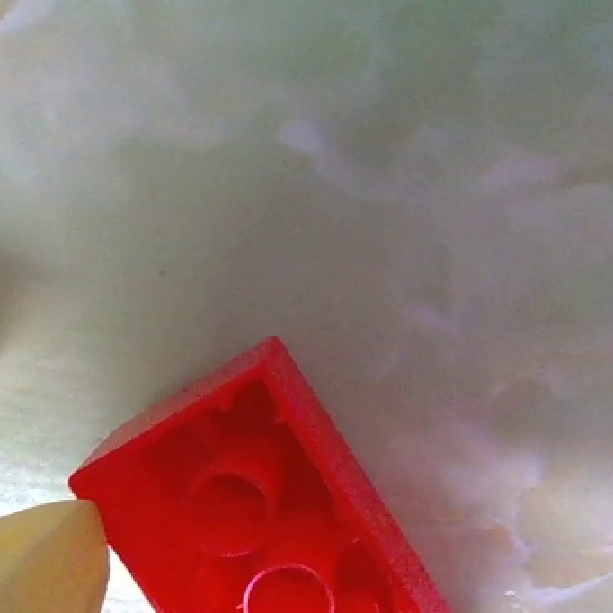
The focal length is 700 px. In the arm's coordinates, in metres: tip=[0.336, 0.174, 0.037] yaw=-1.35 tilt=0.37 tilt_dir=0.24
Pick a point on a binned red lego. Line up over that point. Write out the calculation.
Binned red lego: pixel (247, 520)
Going straight down, the gripper lands at: (367, 517)
Offset right in the picture ≈ -0.016 m
Offset up in the picture ≈ 0.002 m
Picture right, in the arm's axes = (cos(yaw), sin(yaw)) = (cos(-1.35), sin(-1.35)) = (0.219, -0.976)
Picture up, in the arm's axes = (-sin(yaw), cos(yaw)) = (0.976, 0.219)
Move = offset right × picture right + offset up × picture up = -0.016 × (0.219, -0.976) + 0.002 × (0.976, 0.219) = (-0.002, 0.016) m
Target = tip + move = (0.336, 0.174) + (-0.002, 0.016) = (0.334, 0.190) m
Distance to move = √((-0.002)² + 0.016²) = 0.016 m
Lined up before moving (within 0.02 m)? 0.016 < 0.02, so yes
